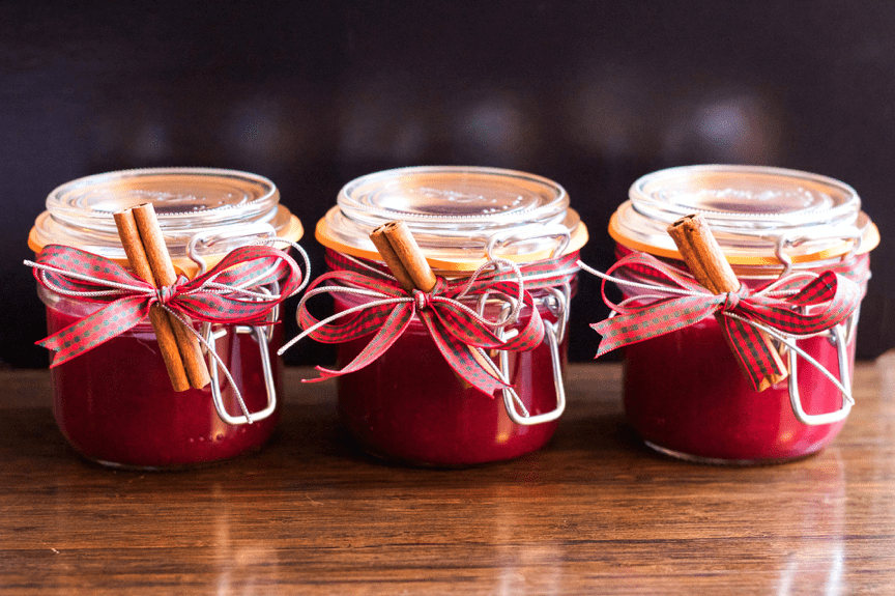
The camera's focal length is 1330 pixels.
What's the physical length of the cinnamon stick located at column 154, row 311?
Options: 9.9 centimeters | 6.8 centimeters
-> 6.8 centimeters
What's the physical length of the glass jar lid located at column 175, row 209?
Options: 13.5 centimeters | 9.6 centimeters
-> 9.6 centimeters
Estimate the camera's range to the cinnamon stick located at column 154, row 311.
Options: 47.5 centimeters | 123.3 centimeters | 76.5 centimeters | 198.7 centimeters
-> 47.5 centimeters
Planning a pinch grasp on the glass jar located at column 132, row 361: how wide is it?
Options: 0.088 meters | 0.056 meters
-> 0.088 meters
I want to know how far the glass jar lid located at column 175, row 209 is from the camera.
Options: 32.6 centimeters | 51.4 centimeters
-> 51.4 centimeters
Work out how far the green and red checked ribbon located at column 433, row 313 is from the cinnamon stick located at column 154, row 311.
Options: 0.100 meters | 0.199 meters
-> 0.100 meters
